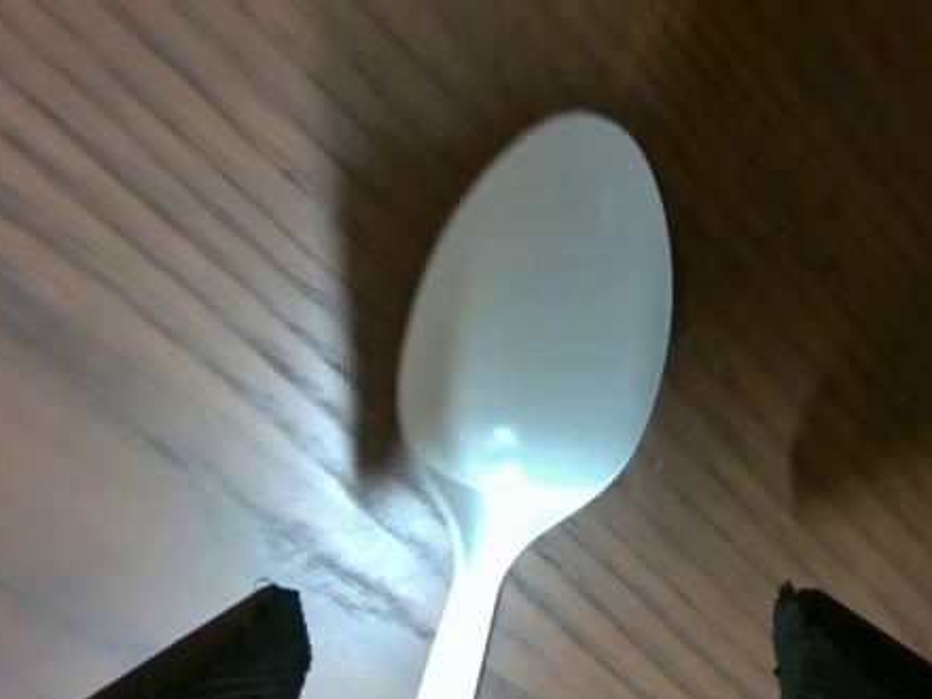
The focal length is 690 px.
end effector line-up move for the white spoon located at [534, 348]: right 1 millimetre, up 32 millimetres
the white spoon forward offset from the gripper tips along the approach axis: 24 millimetres
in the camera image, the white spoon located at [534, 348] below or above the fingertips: above
